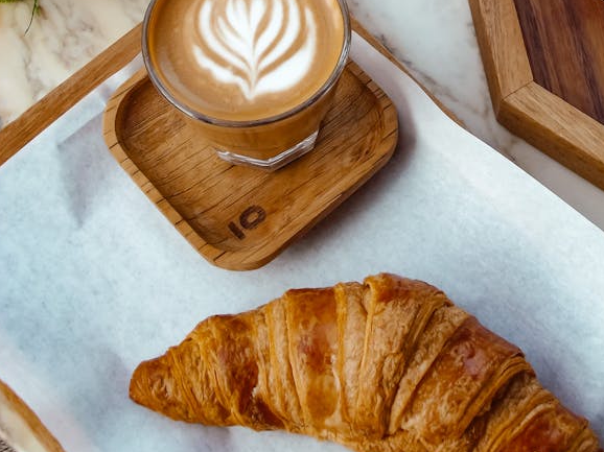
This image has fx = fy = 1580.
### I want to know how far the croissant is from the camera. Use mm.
Approx. 543 mm

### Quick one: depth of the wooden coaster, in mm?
Approx. 594 mm

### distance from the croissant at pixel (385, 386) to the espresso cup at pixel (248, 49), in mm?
Approx. 129 mm

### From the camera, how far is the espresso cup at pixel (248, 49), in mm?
Approx. 569 mm

